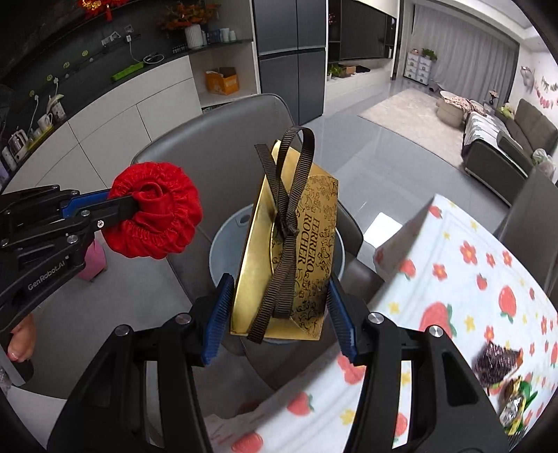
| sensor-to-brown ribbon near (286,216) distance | 10.3 cm |
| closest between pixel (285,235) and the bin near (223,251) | Pixel (285,235) |
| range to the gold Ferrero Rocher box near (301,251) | 11.0 cm |
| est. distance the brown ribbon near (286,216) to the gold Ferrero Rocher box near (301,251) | 2.1 cm |
